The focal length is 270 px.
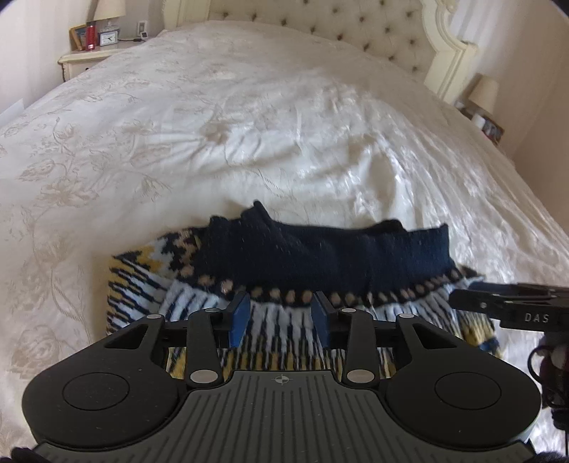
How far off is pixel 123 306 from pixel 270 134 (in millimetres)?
346

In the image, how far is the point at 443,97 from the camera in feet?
4.197

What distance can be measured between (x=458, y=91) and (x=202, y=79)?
1626mm

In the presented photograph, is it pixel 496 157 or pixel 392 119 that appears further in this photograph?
pixel 496 157

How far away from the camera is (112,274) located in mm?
183

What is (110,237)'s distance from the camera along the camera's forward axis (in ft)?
0.723

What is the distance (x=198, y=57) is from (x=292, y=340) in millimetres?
812

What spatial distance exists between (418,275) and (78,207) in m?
0.392

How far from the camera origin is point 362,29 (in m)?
1.041

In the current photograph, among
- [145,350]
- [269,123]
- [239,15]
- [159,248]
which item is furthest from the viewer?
[239,15]

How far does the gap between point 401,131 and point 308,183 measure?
46.5 cm

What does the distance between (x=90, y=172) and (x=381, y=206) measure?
39.7 centimetres

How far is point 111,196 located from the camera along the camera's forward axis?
0.250m

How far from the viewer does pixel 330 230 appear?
296 mm

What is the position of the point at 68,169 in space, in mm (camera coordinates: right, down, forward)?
(-279, -90, 254)

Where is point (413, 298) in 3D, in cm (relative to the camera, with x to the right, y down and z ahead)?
(14.1, 6.5, 25.0)

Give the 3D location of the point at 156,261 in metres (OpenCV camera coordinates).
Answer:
(-0.111, 0.020, 0.216)

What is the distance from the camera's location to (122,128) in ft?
1.089

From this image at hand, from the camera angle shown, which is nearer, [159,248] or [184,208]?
[159,248]

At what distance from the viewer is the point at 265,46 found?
855mm

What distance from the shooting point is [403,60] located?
1141mm

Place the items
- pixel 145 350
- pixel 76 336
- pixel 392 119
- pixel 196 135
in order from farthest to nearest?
pixel 392 119 > pixel 196 135 > pixel 76 336 > pixel 145 350

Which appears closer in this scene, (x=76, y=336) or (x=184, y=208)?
(x=76, y=336)
